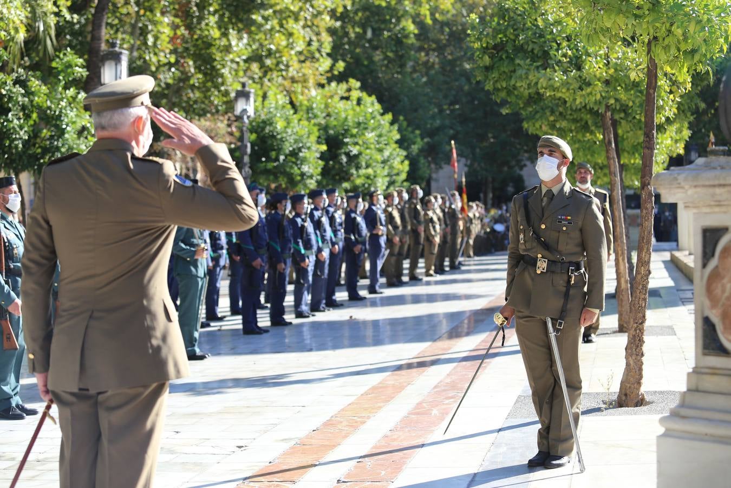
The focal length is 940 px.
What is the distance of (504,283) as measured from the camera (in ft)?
68.8

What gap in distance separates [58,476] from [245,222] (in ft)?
10.4

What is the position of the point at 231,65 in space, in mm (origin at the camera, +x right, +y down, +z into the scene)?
(-3480, -4633, 24531)

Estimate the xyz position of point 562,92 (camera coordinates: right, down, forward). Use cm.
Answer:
(259, -199, 1244)

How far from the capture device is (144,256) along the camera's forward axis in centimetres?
363

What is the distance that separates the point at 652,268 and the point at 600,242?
18079 millimetres

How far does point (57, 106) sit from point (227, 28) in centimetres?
872

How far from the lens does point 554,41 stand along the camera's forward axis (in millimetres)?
12938

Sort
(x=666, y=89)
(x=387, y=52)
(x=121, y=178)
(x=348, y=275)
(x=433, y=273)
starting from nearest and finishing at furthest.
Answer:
1. (x=121, y=178)
2. (x=666, y=89)
3. (x=348, y=275)
4. (x=433, y=273)
5. (x=387, y=52)

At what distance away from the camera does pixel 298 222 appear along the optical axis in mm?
15195

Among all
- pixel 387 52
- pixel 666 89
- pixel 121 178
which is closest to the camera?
pixel 121 178

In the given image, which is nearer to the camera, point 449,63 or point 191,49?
point 191,49

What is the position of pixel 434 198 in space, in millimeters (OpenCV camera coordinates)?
(1794, -1189, 24547)

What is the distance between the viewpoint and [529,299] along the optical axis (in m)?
5.89

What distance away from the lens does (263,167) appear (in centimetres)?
2494

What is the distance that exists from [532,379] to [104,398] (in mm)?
3096

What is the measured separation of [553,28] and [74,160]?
10.3 meters

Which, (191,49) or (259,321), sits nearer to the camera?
(259,321)

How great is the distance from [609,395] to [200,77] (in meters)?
18.9

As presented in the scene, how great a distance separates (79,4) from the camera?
899 inches

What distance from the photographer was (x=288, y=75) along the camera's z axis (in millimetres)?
26781

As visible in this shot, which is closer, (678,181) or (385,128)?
(678,181)

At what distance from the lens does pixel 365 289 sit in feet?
68.5
